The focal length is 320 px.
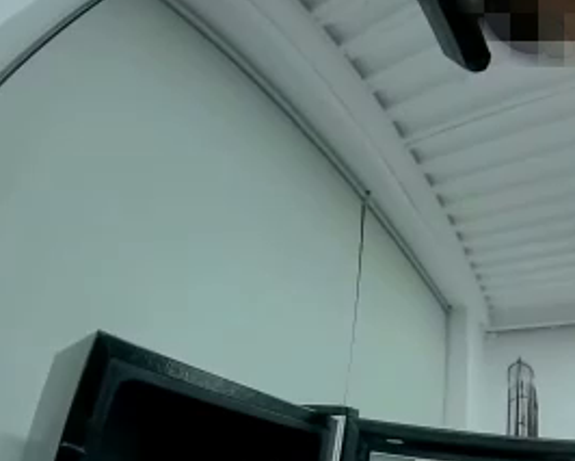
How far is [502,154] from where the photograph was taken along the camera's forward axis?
227.3 centimetres

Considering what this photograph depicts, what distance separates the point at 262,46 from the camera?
1693mm

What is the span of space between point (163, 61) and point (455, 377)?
3413 millimetres

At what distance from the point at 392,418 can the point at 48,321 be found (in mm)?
2025

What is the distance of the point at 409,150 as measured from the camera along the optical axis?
2425 mm

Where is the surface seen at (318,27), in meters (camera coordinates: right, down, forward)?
(0.184, -1.160, 1.830)

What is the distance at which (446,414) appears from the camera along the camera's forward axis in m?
2.653

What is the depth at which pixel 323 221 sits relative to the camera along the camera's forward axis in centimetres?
184.4

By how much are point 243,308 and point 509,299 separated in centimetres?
374.7

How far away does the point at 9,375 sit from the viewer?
0.574m

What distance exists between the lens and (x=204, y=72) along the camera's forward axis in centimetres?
150.1

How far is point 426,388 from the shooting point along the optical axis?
7.921 ft

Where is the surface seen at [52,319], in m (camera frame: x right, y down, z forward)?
(-0.613, 0.199, 0.708)

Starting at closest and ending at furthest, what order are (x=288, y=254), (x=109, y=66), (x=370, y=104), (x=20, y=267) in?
(x=20, y=267) < (x=109, y=66) < (x=288, y=254) < (x=370, y=104)

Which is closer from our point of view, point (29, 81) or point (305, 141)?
point (29, 81)

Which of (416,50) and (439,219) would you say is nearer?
(416,50)

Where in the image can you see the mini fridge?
(137, 425)

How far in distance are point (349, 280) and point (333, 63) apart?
4.098 feet
